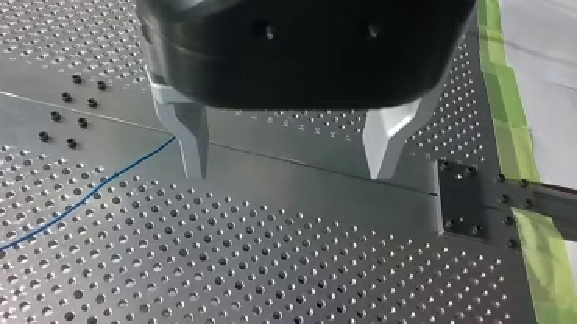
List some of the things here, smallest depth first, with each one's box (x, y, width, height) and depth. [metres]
- green tape: [513, 209, 64, 115]; 0.518 m
- black metal bracket: [437, 160, 51, 78]; 0.543 m

